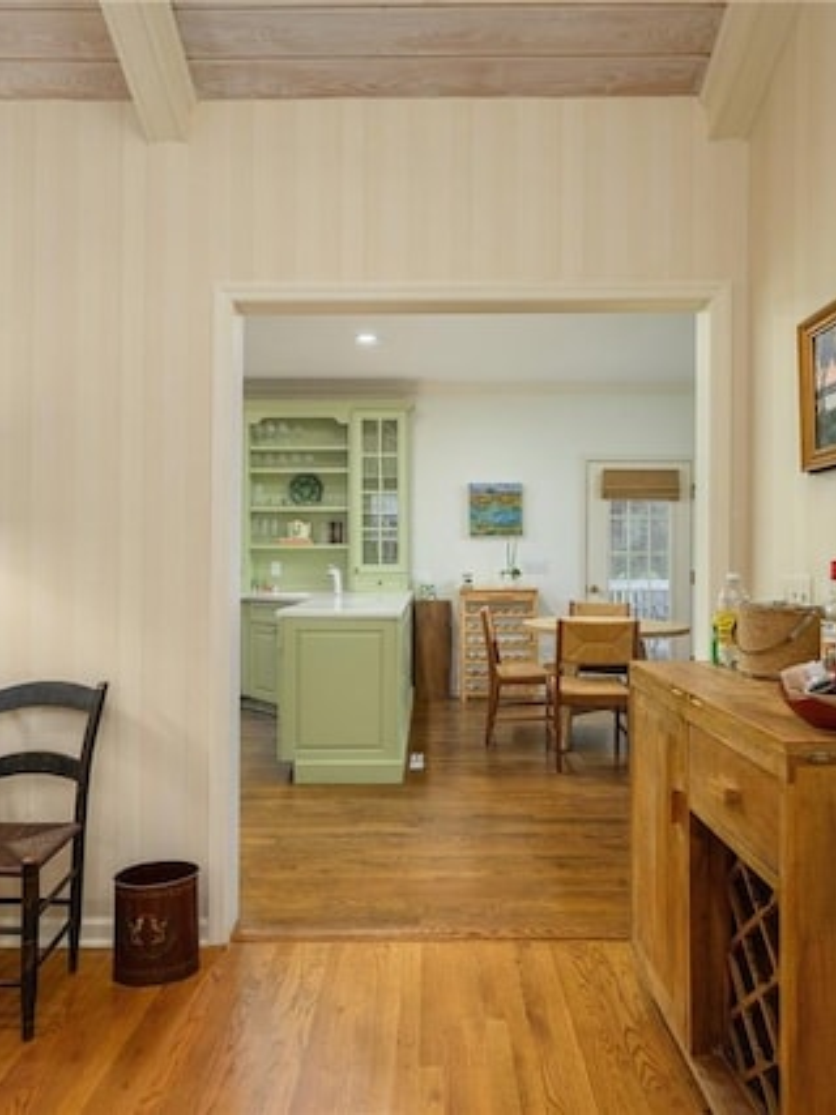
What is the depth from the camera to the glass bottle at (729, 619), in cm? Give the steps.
Opposite edges: (735, 572), (720, 665)
Actual size across the view ≈ 25.1 cm
Size in the image = √((735 − 720)² + (665 − 572)²) = 94 px
Focal length ≈ 830 px
Depth = focal length × actual size / size in the image = 830 × 25.1 / 94 = 221.6 cm
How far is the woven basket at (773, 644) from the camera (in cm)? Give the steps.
Opposite edges: (733, 640), (821, 640)
Actual size across the view ≈ 20.2 cm
Size in the image = 821 − 733 = 88 px
Depth = focal length × actual size / size in the image = 830 × 20.2 / 88 = 190.5 cm
